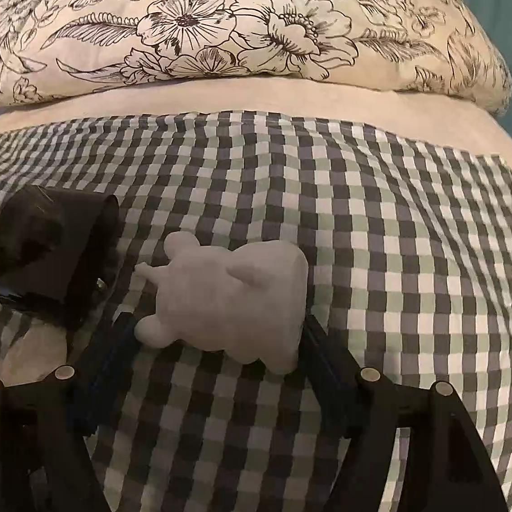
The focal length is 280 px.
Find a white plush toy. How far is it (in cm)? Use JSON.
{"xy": [239, 303], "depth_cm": 9.6}
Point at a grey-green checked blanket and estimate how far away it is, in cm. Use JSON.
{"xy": [420, 242], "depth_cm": 12.1}
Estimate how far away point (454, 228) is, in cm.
12.9
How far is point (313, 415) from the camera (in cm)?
9.3
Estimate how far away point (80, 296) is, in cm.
11.3
